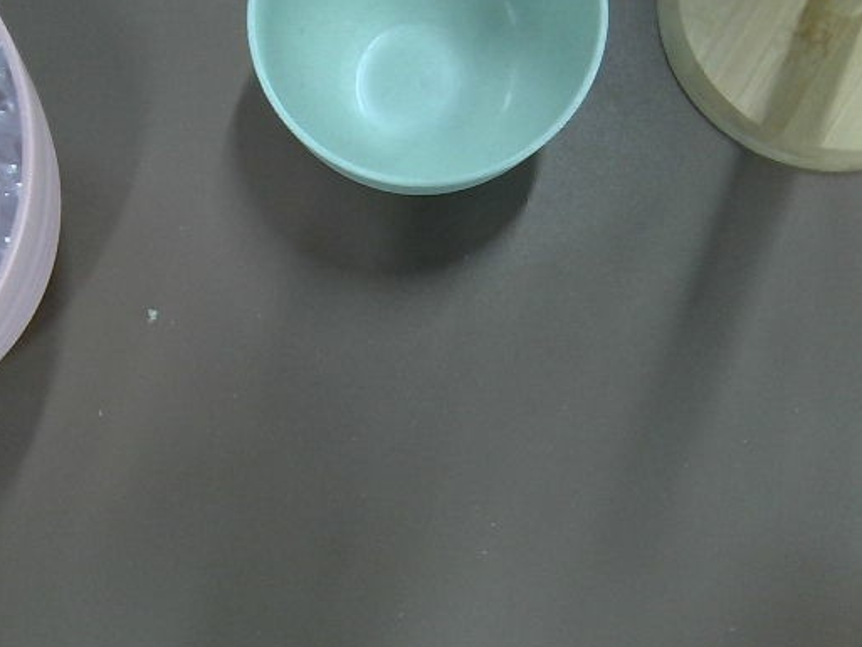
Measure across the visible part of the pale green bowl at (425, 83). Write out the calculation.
Real size: about 11.9 cm
Edges: (264, 95), (587, 95)
Size in pixels = 587 - 264 = 323 px
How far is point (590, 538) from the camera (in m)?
0.33
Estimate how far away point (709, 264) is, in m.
0.33
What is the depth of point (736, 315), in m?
0.33
